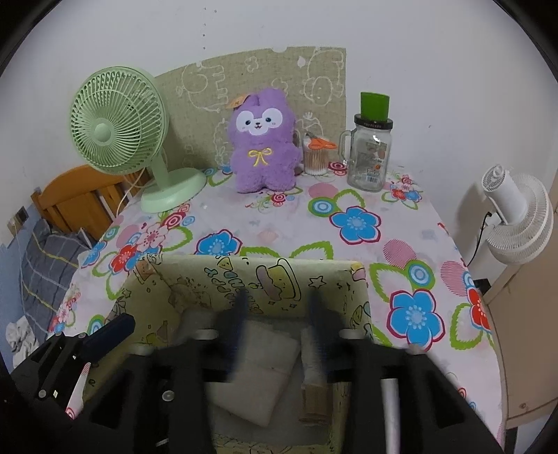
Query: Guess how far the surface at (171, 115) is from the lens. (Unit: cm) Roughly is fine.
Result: 43 cm.
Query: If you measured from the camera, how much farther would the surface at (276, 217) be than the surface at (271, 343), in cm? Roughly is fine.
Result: 18 cm.
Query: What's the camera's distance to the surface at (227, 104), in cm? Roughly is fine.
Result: 42 cm.
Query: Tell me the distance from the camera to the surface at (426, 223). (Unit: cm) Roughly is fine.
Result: 31 cm.
